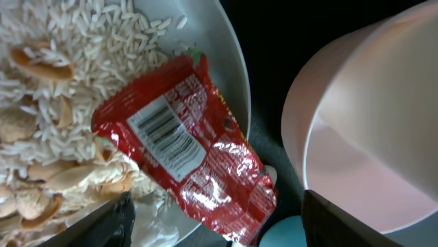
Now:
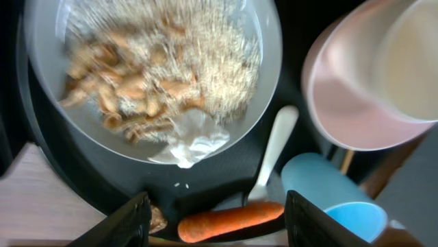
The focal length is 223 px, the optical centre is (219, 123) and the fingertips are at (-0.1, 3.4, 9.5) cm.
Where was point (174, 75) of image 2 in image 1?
[56, 155]
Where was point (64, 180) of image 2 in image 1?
out of view
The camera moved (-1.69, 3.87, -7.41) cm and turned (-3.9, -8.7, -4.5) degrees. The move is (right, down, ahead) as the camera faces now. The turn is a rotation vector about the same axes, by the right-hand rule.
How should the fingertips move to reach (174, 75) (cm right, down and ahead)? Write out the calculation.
Match in image 1: (56, 155)
Lens distortion: small
Without the rotation = (56, 155) rotated by (3.9, 8.7, 4.5) degrees = (103, 127)
Shift in x = 103 - 174 = -71 px
Pixels from centre = 103 - 219 = -116 px
Depth = (focal length · move right - pixels from centre · move ahead) / shift = (223 · (-1.69) - (-116) · (-7.41)) / (-71) = (-376.87 - 859.56) / (-71) = -1236.43 / (-71) = 17.4 cm
Right of the camera = (x - centre x) · depth / focal length = (174 - 219) · 17.4 / 223 = -3.5 cm
Down from the camera = (y - centre y) · depth / focal length = (75 - 123) · 17.4 / 223 = -3.7 cm
From the fingertips = (right, down, depth) - fingertips = (-3.5, -3.7, 17.4) - (-0.1, 3.4, 9.5) = (-3.4, -7.1, 7.9) cm
Would closing now pinch that exact spot? no
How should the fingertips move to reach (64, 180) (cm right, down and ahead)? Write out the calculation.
Match in image 1: out of view, so can't triangulate
Depth by eye ≈ 22.0 cm
Right of the camera ≈ -15.5 cm
Down from the camera ≈ 5.6 cm
From the fingertips = (right, down, depth) - fingertips = (-15.5, 5.6, 22.0) - (-0.1, 3.4, 9.5) = (-15.4, 2.2, 12.5) cm
Would closing now pinch that exact spot? no
